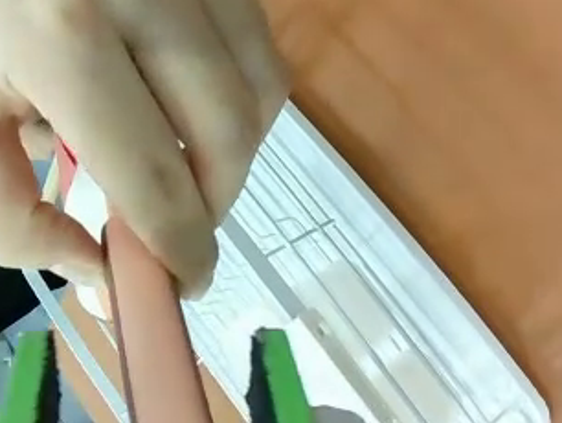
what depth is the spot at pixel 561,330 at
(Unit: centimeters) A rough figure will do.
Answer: 44 cm.
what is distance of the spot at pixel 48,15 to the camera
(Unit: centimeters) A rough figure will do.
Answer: 16 cm.
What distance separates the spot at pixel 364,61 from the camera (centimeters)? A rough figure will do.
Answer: 48 cm.
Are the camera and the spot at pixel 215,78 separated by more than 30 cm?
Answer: No.
